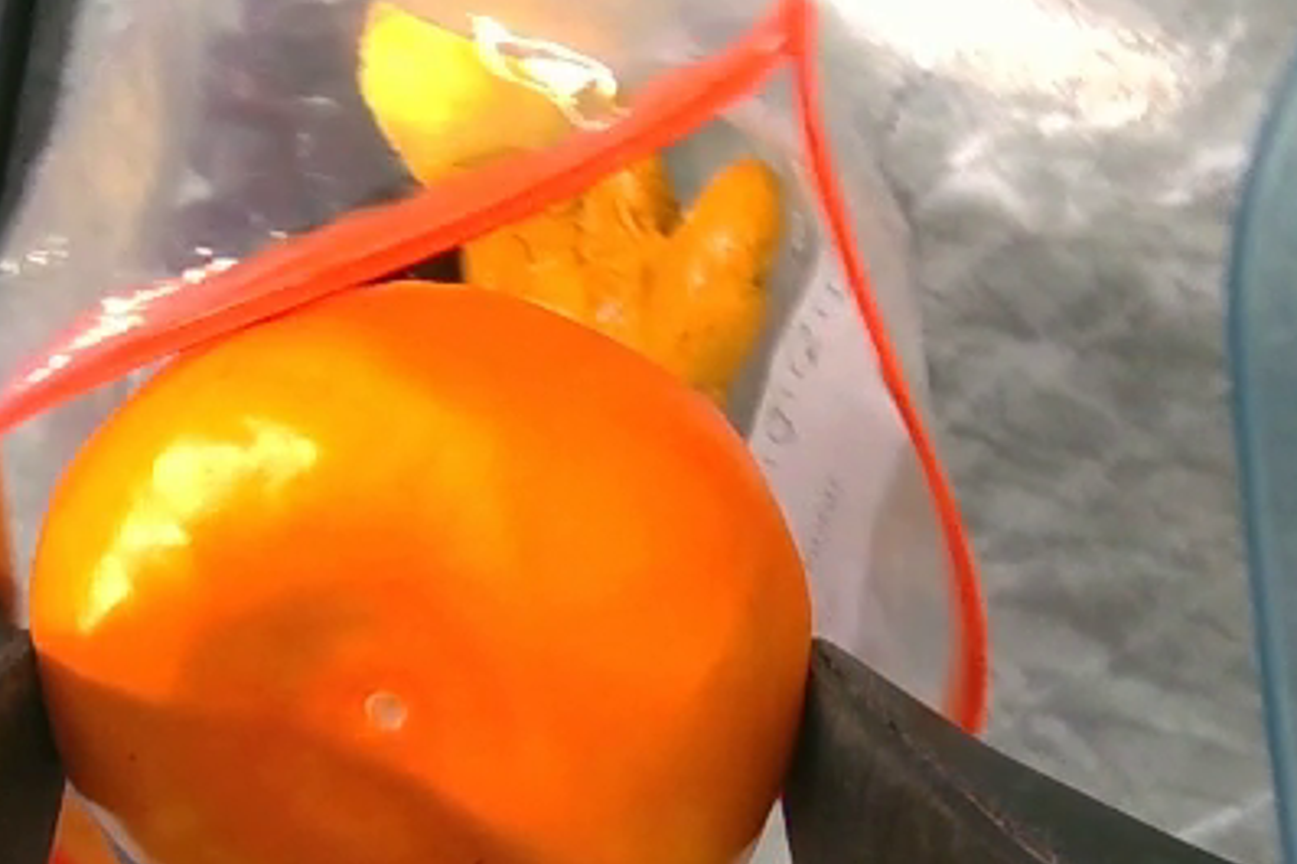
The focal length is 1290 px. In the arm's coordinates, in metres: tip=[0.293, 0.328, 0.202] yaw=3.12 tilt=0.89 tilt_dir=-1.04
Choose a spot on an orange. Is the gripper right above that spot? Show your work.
Orange: pixel (422, 595)
Spot straight below the gripper: (419, 664)
Error right in the picture: about 0.017 m
Error up in the picture: about 0.014 m
Picture right, in the arm's axes = (cos(yaw), sin(yaw)) = (cos(3.12), sin(3.12)) = (-1.000, 0.022)
Picture up, in the arm's axes = (-sin(yaw), cos(yaw)) = (-0.022, -1.000)
Move = error right * picture right + error up * picture up = 0.017 * (-1.000, 0.022) + 0.014 * (-0.022, -1.000) = (-0.017, -0.014) m
Target = tip + move = (0.293, 0.328) + (-0.017, -0.014) = (0.276, 0.314) m
Distance to move = sqrt((-0.017)^2 + (-0.014)^2) = 0.022 m
Lined up (within 0.02 m)? 0.022 >= 0.02, so no
